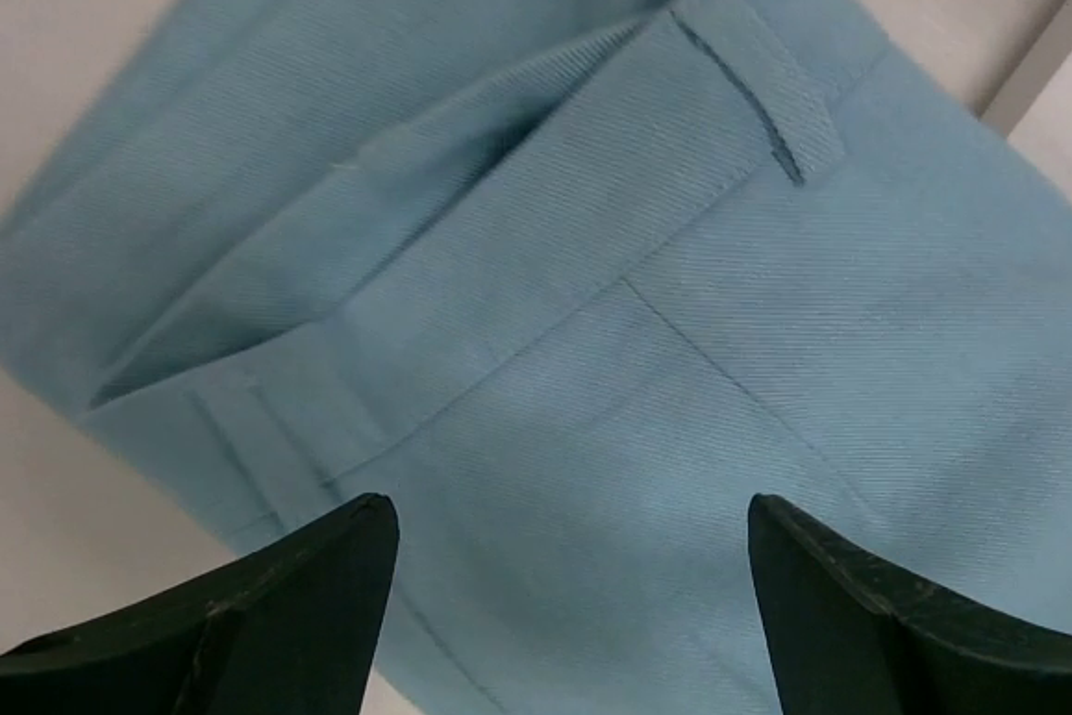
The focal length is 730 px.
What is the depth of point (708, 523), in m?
0.20
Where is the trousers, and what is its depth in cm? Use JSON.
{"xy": [569, 262], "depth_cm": 19.9}
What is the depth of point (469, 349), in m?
0.20
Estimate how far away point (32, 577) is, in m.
0.21
